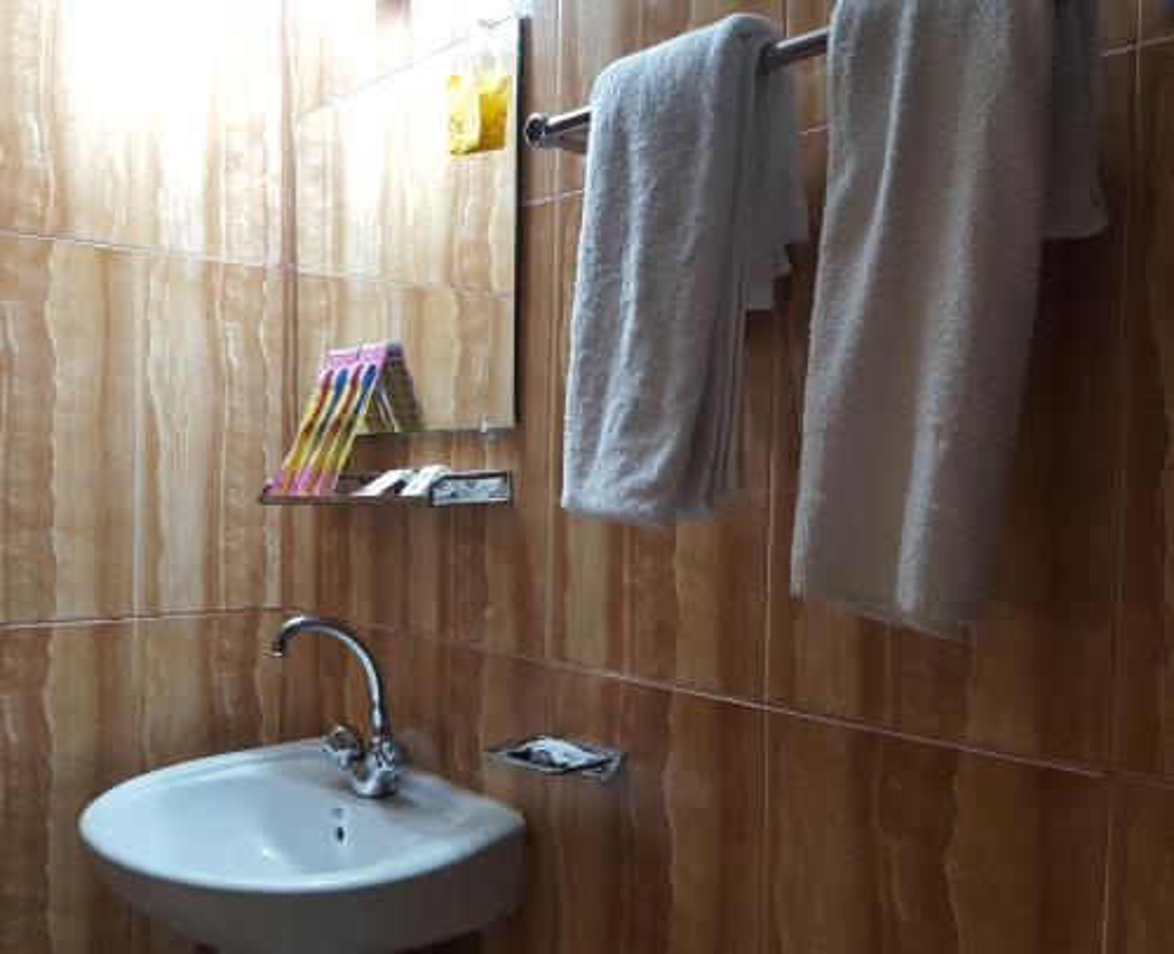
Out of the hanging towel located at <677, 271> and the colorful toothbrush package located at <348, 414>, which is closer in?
hanging towel
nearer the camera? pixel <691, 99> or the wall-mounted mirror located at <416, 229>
pixel <691, 99>
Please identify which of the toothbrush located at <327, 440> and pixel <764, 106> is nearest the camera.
pixel <764, 106>
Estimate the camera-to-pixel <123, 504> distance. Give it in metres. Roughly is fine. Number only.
2.4
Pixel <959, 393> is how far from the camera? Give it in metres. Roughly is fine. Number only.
1.5
